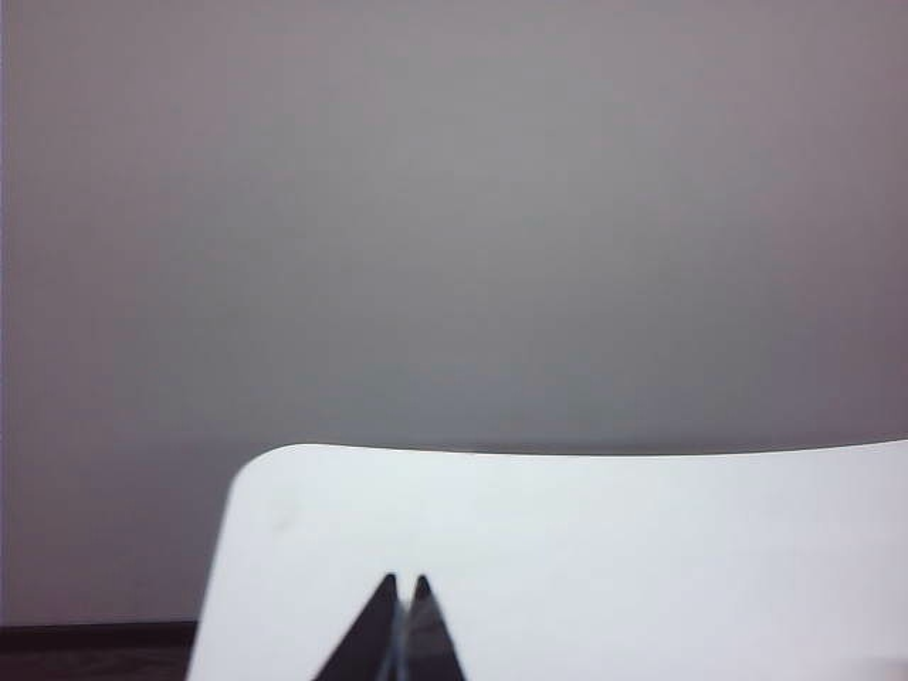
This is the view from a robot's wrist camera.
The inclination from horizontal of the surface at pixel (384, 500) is 0 deg.
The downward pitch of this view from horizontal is 28 deg.
